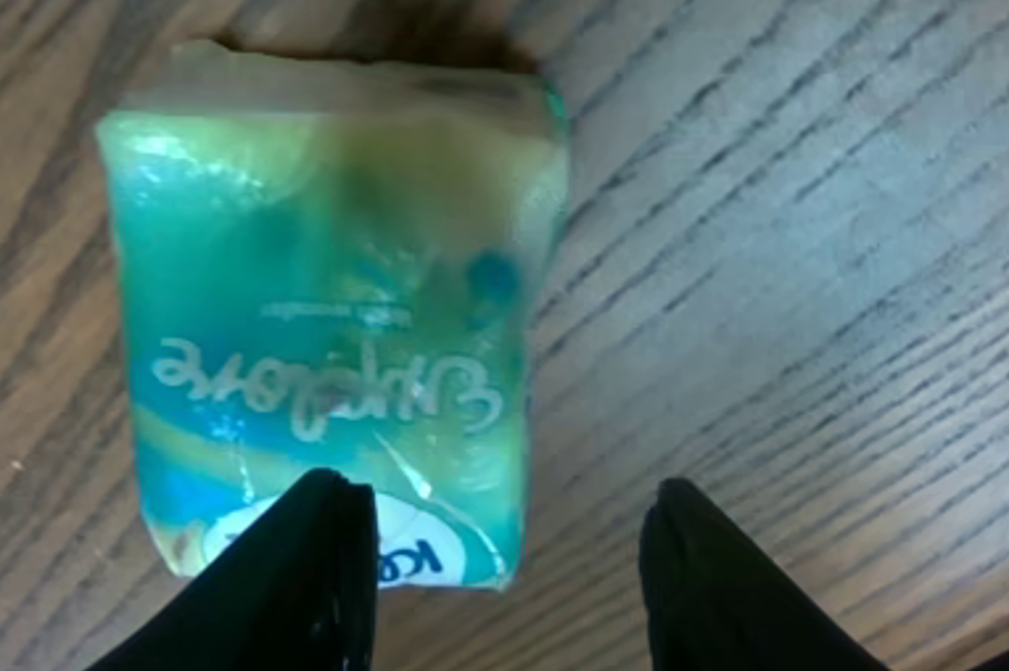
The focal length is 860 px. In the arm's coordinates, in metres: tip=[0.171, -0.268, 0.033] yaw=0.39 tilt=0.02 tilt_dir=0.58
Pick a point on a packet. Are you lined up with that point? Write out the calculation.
Packet: pixel (336, 194)
Going straight down, the gripper lands at: (491, 436)
Error right in the image ≈ -0.017 m
Error up in the image ≈ 0.032 m
Image right, in the arm's axes = (cos(yaw), sin(yaw)) = (cos(0.39), sin(0.39)) = (0.925, 0.380)
Image up, in the arm's axes = (-sin(yaw), cos(yaw)) = (-0.380, 0.925)
Move = error right × image right + error up × image up = -0.017 × (0.925, 0.380) + 0.032 × (-0.380, 0.925) = (-0.028, 0.023) m
Target = tip + move = (0.171, -0.268) + (-0.028, 0.023) = (0.143, -0.245) m
Distance to move = √((-0.028)² + 0.023²) = 0.036 m
Lined up (within 0.02 m)? 0.036 ≥ 0.02, so no
